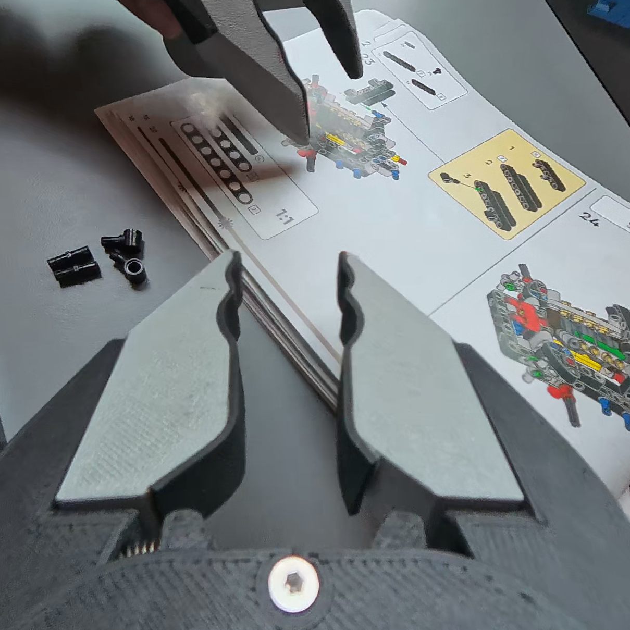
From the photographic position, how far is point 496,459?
0.072 m

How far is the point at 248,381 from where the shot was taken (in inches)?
6.44

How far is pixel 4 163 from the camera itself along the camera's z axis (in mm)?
172

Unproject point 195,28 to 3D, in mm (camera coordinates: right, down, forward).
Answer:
(-43, -102, 142)

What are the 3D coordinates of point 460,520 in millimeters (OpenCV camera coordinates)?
(21, 29, 64)

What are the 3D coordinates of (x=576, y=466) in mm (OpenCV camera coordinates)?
(42, 24, 72)

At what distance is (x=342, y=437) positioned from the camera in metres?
0.080

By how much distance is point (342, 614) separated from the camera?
1.94 inches

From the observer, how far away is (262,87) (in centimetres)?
16.6

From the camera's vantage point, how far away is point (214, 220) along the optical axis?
18.1cm

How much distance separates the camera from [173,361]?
8.7 cm

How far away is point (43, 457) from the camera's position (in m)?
0.067
